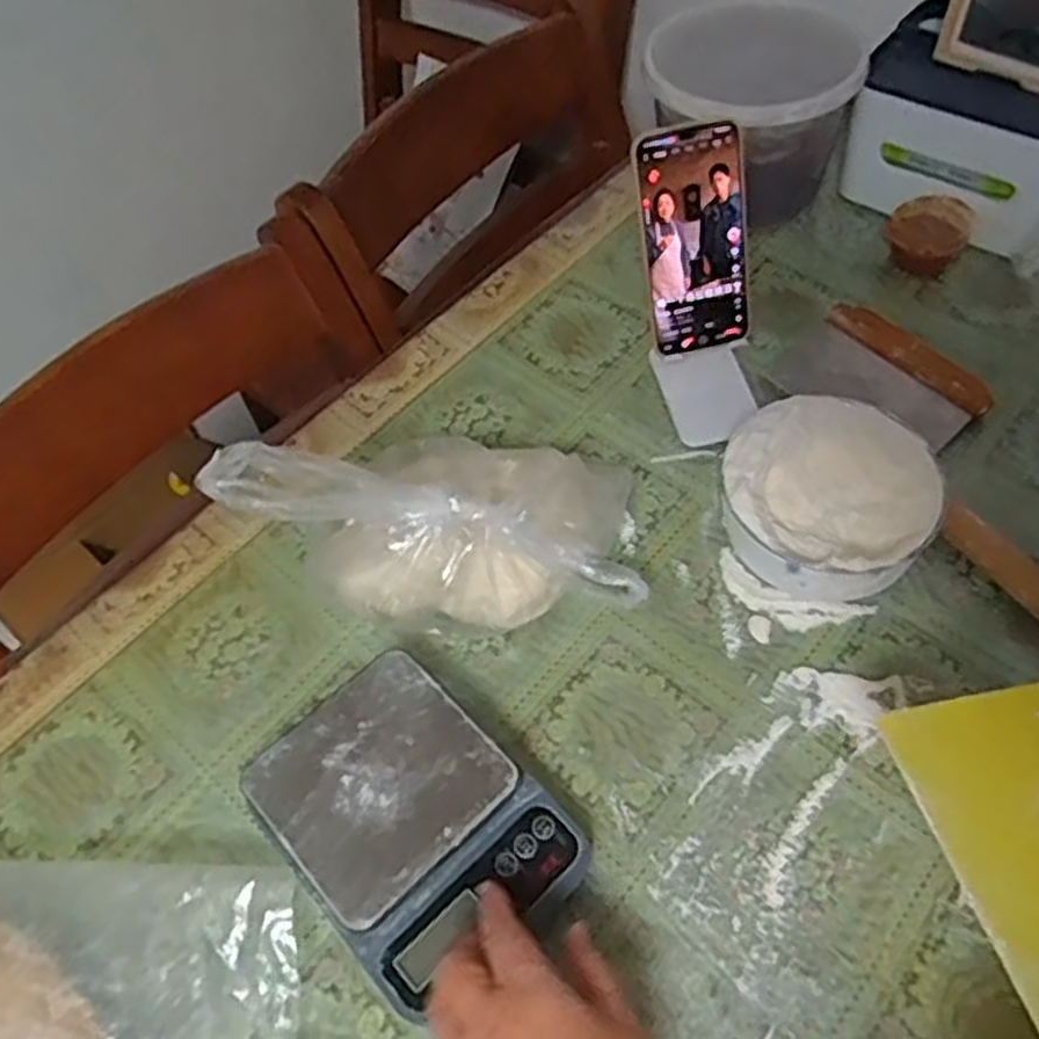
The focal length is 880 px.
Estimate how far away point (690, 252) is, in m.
0.630
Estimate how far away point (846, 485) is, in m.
0.567
